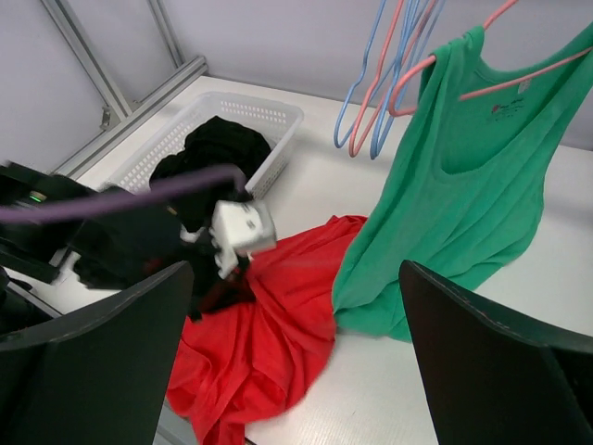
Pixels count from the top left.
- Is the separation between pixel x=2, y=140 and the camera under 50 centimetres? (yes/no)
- No.
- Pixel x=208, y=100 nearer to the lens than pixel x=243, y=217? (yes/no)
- No.
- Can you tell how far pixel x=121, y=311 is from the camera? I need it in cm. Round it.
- 9 centimetres.
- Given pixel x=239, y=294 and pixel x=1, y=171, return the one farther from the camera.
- Pixel x=239, y=294.
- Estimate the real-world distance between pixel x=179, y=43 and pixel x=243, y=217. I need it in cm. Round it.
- 94 centimetres.
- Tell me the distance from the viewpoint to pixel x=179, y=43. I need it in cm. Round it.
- 105 centimetres.
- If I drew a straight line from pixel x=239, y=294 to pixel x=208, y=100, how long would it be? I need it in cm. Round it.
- 50 centimetres.
